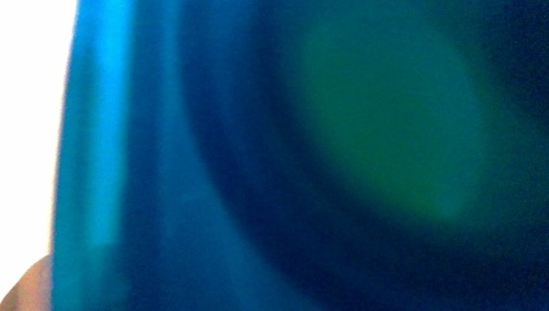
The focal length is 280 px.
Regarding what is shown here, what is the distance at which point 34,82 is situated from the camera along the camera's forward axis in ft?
0.836

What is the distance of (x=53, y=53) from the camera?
261 millimetres

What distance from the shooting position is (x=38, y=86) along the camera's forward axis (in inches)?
9.98

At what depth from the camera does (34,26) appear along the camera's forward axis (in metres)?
0.270

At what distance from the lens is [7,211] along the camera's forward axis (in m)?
0.223

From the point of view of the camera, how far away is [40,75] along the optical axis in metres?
0.256

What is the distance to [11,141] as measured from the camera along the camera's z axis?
240 millimetres

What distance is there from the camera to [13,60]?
0.261 m
